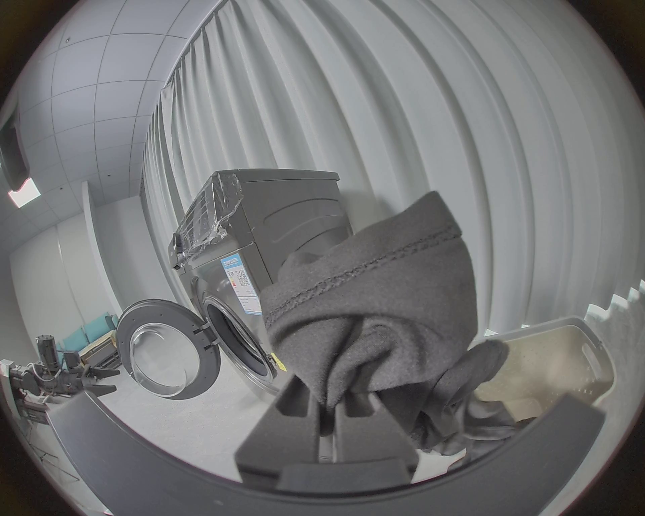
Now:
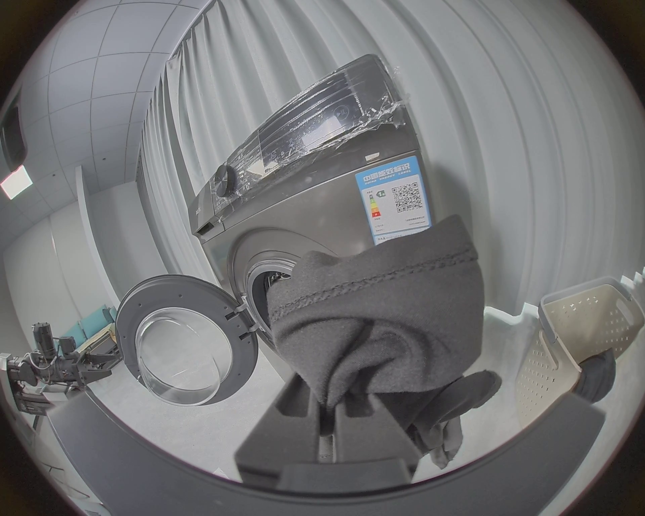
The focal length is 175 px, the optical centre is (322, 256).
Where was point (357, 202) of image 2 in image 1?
[226, 277]
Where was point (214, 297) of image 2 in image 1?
[185, 317]
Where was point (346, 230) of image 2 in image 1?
[228, 291]
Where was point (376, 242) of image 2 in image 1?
[240, 302]
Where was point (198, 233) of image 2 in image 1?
[173, 268]
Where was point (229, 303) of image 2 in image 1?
[196, 322]
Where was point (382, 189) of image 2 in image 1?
[232, 272]
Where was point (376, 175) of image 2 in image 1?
[228, 264]
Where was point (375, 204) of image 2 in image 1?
[232, 280]
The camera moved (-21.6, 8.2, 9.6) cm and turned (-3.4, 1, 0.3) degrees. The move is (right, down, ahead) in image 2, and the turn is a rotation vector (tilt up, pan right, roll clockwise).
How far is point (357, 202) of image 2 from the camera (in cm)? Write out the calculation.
In image 1: (226, 277)
Lens distortion: too large to triangulate
Depth by eye ~ 19.0 cm
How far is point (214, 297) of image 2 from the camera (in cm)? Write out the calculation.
In image 1: (185, 317)
Lens distortion: too large to triangulate
Depth by eye ~ 42.0 cm
